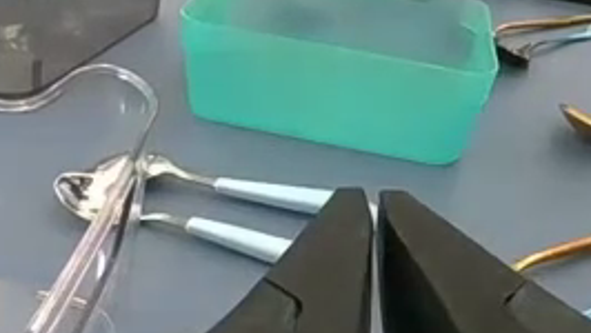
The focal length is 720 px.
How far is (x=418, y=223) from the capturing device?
9.2 centimetres

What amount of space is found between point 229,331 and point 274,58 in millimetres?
347

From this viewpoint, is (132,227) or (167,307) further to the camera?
(132,227)

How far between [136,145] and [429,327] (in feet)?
1.118

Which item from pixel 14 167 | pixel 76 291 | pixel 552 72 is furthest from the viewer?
pixel 552 72

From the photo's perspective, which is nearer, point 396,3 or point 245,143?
point 245,143

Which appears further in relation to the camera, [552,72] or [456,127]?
[552,72]

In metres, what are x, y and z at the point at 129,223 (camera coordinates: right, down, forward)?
(-0.079, 0.026, 0.349)

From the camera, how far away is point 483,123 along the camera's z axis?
0.471 m

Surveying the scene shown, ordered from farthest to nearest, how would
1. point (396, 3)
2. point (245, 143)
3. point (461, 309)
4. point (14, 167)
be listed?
point (396, 3) → point (245, 143) → point (14, 167) → point (461, 309)

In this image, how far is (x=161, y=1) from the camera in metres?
0.553

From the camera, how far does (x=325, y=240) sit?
0.086 meters

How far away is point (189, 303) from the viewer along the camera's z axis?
31.3 centimetres

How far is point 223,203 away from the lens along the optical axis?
372mm

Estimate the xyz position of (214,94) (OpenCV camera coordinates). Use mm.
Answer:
(-48, -43, 426)

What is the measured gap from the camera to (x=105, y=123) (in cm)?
42.3

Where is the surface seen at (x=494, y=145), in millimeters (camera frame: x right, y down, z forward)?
(124, -14, 448)

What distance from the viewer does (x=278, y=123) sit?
42.8 centimetres

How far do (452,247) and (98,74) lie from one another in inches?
16.42

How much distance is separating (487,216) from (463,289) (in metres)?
0.325

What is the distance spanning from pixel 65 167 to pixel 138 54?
0.142m

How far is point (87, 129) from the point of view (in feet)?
1.358

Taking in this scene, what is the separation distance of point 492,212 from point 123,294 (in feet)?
0.644
